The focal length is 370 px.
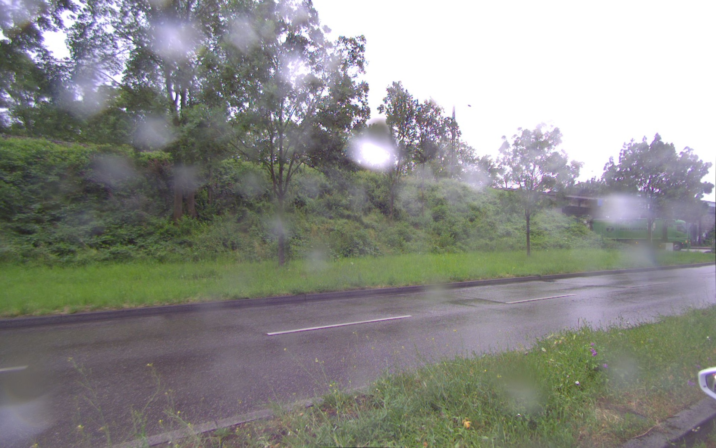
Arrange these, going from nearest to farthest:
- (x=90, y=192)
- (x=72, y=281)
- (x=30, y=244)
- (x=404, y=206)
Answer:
(x=72, y=281) < (x=30, y=244) < (x=90, y=192) < (x=404, y=206)

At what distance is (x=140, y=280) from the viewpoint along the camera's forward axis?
31.9 ft

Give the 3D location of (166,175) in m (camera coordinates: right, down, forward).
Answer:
(-10.41, -2.65, 19.72)

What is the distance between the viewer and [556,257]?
769 inches

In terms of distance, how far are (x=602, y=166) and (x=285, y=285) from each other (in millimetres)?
30956

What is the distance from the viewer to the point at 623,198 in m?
31.4

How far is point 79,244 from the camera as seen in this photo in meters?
13.6

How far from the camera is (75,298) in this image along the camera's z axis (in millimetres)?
7717

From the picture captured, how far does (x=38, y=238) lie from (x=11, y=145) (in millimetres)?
8611

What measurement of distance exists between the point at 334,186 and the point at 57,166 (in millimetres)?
14598

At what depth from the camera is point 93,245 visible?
14.1 metres

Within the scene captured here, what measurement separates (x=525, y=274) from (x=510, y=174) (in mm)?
8018

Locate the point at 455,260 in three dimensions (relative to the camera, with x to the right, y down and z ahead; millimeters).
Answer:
(4146, 1413, 16140)

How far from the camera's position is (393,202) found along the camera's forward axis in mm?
25539

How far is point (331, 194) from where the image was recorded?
885 inches

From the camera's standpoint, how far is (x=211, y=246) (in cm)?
1564

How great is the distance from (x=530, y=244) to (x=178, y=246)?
21849 mm

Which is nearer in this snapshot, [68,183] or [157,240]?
[157,240]

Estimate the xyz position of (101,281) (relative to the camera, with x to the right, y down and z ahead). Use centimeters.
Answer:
(-651, 132, 924)

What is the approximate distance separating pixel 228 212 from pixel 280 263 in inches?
278

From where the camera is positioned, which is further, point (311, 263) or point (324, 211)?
point (324, 211)

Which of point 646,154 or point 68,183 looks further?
point 646,154

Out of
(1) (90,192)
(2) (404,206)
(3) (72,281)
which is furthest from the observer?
(2) (404,206)
